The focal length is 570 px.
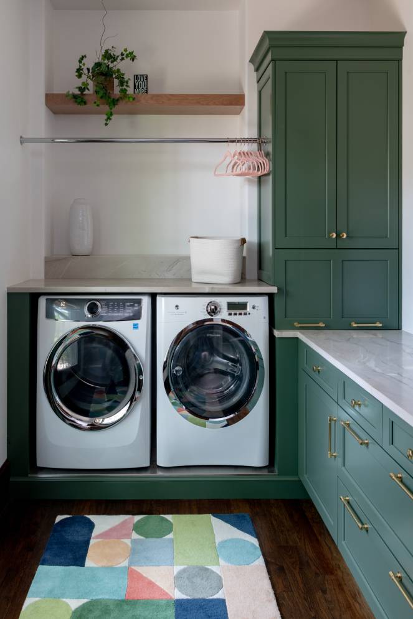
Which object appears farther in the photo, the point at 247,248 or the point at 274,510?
the point at 247,248

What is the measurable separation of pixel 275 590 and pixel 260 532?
427 mm

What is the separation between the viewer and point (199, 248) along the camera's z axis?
3.03m

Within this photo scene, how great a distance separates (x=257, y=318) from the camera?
2859 millimetres

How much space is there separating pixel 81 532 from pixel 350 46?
2579 mm

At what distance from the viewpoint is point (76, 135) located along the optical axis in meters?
3.56

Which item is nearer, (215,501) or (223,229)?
(215,501)

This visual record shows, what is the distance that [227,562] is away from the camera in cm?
229

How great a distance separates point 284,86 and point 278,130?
0.21 m

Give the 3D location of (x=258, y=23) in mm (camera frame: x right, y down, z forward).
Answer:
(295, -1637, 3279)

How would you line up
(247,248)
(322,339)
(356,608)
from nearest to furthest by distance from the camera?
(356,608)
(322,339)
(247,248)

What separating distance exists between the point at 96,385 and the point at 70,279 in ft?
2.74

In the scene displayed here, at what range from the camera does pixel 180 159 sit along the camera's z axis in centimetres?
360

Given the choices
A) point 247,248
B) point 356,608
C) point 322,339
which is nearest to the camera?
point 356,608

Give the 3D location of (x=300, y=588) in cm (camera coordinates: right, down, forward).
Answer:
(35, 104, 213)

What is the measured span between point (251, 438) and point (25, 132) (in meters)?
2.10

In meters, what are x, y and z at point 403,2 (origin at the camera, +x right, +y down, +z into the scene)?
(0.95, -1.48, 2.76)

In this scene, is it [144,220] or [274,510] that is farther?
[144,220]

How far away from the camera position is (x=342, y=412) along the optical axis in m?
2.10

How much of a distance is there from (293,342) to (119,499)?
1182 mm

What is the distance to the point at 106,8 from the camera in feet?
11.5

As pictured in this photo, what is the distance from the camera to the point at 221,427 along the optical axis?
2865mm

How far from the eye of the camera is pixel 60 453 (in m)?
2.89
